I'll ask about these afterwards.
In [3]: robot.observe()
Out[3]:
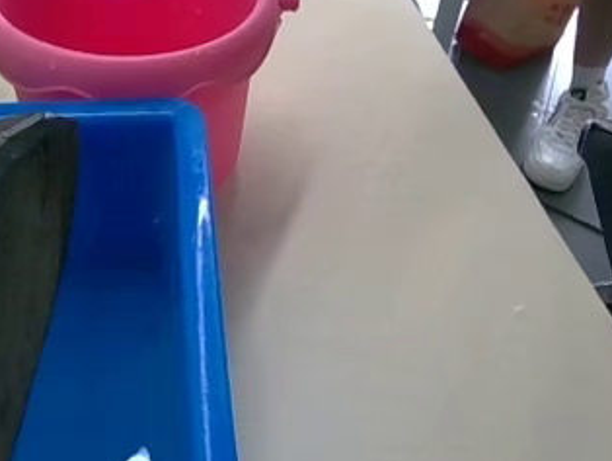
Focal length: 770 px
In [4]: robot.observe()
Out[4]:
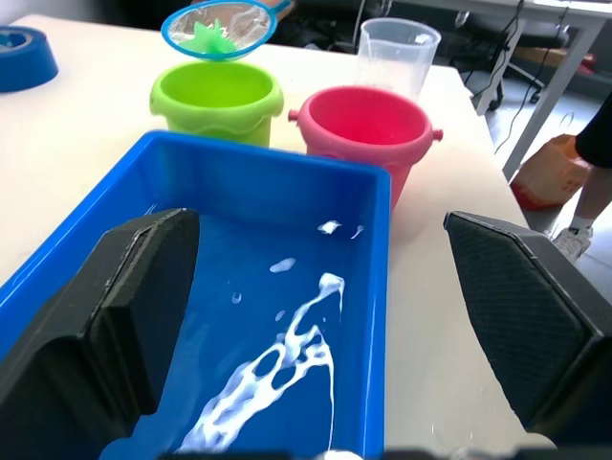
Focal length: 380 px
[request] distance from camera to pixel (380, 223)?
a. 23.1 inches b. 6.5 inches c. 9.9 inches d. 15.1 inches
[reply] c. 9.9 inches
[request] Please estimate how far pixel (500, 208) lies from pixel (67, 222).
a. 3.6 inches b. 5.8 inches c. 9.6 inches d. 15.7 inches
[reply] d. 15.7 inches
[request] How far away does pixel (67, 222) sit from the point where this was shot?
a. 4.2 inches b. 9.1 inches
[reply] b. 9.1 inches
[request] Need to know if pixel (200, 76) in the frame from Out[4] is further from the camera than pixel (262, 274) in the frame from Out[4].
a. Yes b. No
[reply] a. Yes
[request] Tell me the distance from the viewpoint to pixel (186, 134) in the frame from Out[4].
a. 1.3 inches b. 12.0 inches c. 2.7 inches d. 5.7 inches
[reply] b. 12.0 inches
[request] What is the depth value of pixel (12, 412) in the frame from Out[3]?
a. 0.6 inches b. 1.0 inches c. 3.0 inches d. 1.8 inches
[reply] c. 3.0 inches
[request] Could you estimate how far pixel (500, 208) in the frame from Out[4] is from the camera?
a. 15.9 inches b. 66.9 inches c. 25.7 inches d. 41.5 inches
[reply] a. 15.9 inches
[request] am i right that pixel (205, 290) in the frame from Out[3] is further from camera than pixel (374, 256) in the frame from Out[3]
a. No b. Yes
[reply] a. No
